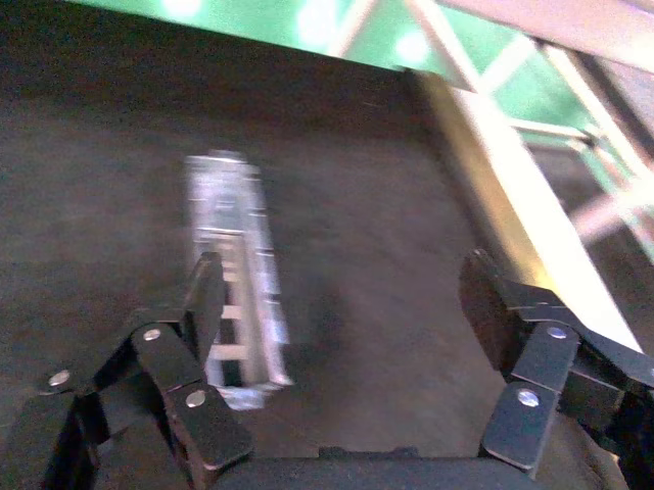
Operator: The spot at (27, 293) or the spot at (539, 366): which one is nearer the camera? Tell me briefly.
Robot: Going with the spot at (539, 366).
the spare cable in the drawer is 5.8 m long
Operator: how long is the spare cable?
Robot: 5.8 m
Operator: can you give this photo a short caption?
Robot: gripper reaching over a dark surface
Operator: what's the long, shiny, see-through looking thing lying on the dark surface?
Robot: a clear plastic-looking package or case
Operator: What's the depth to the spot at (34, 203), in centimeters? Tell me briefly.
Robot: Estimated at 19.4 cm.
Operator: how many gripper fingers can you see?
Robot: there are two gripper fingers.
